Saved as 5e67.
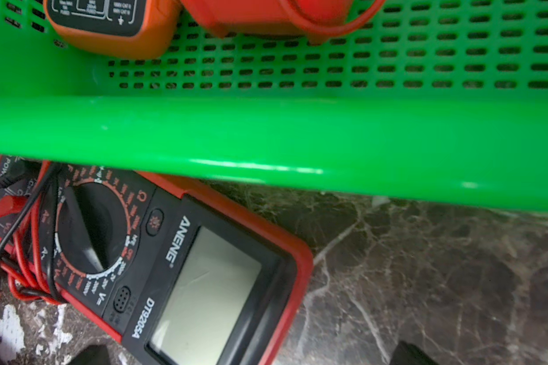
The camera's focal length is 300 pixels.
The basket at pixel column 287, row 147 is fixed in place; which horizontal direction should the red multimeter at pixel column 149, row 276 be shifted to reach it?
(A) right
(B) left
A
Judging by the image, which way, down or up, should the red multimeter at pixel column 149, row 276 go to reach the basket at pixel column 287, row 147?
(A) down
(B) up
B
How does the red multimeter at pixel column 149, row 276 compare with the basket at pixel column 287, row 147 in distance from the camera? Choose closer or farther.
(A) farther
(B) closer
A
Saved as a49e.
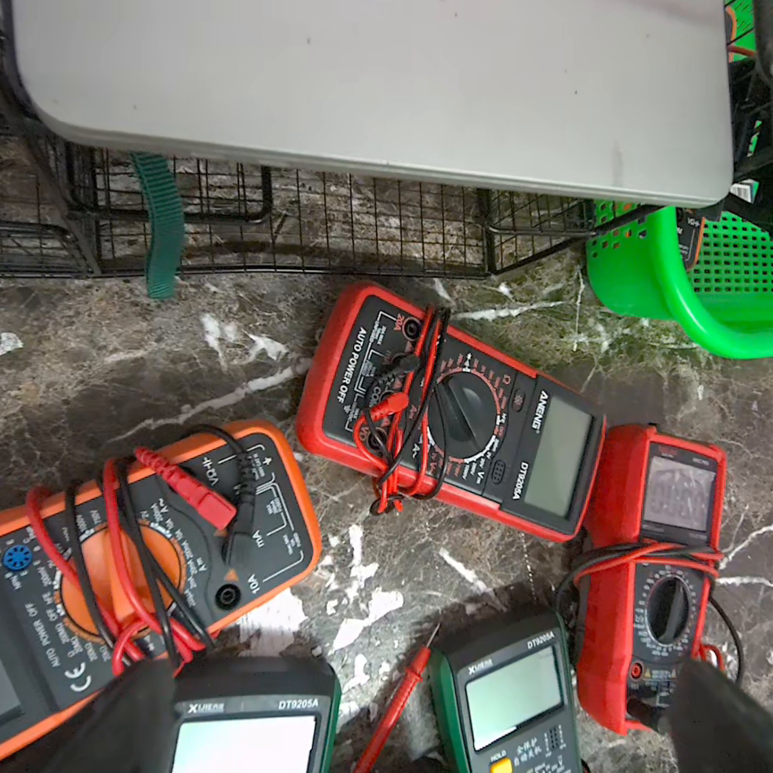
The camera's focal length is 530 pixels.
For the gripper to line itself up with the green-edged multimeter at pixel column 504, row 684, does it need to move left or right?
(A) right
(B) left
A
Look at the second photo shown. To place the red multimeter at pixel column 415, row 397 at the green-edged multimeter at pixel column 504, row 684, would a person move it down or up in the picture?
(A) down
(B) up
A
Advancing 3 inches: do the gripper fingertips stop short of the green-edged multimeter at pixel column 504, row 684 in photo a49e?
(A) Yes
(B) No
A
